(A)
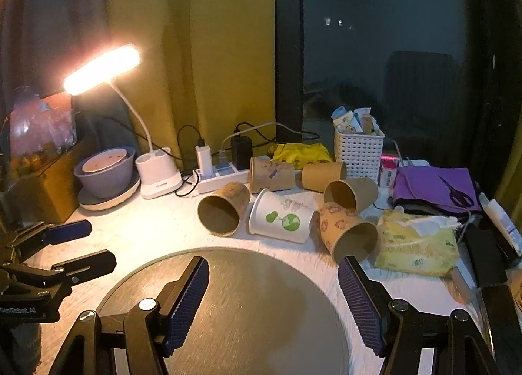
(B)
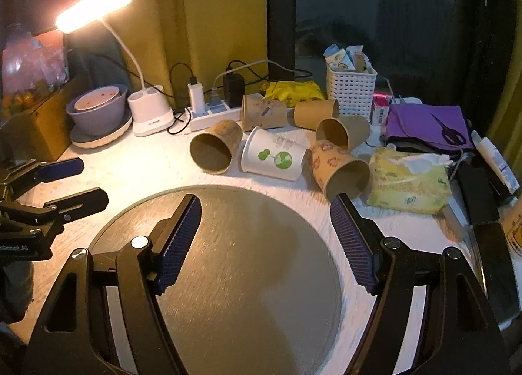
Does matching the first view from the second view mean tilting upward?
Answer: Yes.
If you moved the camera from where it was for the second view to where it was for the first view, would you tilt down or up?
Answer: Up.
